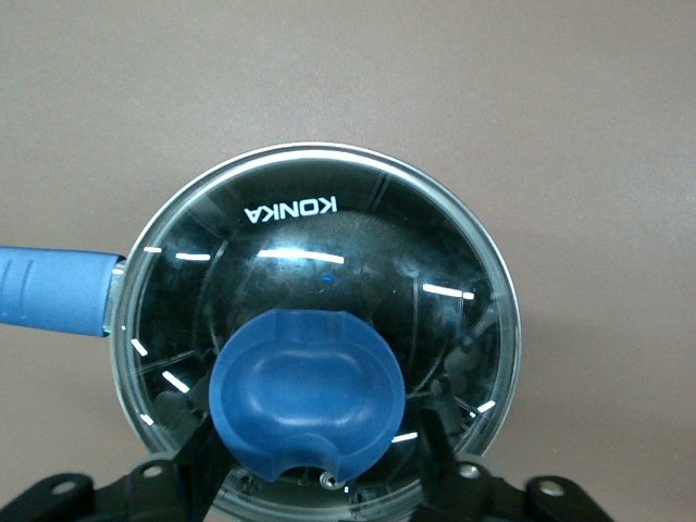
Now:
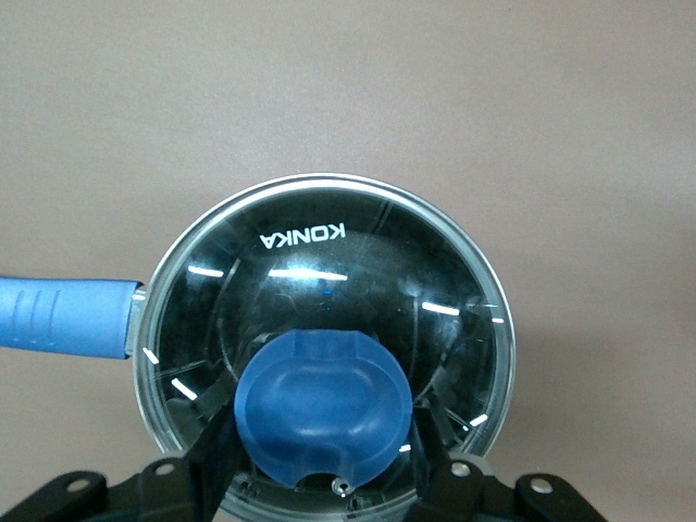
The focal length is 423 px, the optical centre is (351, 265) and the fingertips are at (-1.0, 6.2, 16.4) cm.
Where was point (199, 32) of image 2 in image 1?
out of view
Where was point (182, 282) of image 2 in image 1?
[162, 259]
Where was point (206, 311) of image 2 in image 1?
[186, 291]
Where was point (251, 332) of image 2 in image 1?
[242, 320]
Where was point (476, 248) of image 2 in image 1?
[480, 226]
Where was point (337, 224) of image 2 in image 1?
[328, 197]
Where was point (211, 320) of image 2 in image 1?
[198, 306]
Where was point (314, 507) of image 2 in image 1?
[317, 502]
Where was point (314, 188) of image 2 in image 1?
[305, 159]
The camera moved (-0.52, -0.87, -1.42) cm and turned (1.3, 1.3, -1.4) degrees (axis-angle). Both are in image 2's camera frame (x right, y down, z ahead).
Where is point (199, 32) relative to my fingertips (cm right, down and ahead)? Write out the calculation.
Same point in image 1: out of view, so can't triangulate
Depth by eye ≈ 25.9 cm
Right of the camera ≈ -9.4 cm
Down from the camera ≈ -14.5 cm
Offset = (right, down, depth) - fingertips = (-9.4, -14.5, 25.9) - (-1.0, 6.2, 16.4) = (-8.4, -20.7, 9.5) cm
Between the fingers? no
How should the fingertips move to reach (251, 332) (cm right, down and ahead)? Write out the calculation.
Same point in image 1: (242, 320)
Lens distortion: small
Without the rotation = (242, 320) rotated by (-1.3, -1.3, 1.4) degrees = (230, 327)
Parallax in x = 230 - 251 = -21 px
Pixels from centre = 230 - 351 = -121 px
Depth = (focal length · move right - pixels from centre · move ahead) / parallax = (423 · (-0.52) - (-121) · (-1.42)) / (-21) = (-219.96 - 171.82) / (-21) = -391.78 / (-21) = 18.7 cm
Right of the camera = (x - centre x) · depth / focal length = (251 - 351) · 18.7 / 423 = -4.4 cm
Down from the camera = (y - centre y) · depth / focal length = (332 - 265) · 18.7 / 423 = 3.0 cm
Offset = (right, down, depth) - fingertips = (-4.4, 3.0, 18.7) - (-1.0, 6.2, 16.4) = (-3.4, -3.2, 2.3) cm
Between the fingers? no
